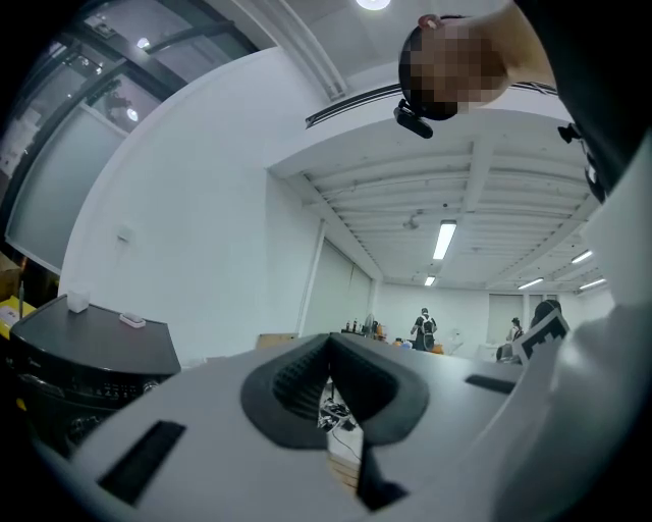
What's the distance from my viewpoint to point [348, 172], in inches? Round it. About 61 inches.
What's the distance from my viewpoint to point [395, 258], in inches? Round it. About 143 inches.
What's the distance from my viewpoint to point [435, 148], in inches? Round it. About 39 inches.
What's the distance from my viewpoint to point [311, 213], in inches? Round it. About 81 inches.
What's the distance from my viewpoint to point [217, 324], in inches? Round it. About 41 inches.
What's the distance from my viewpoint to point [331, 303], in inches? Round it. About 114 inches.
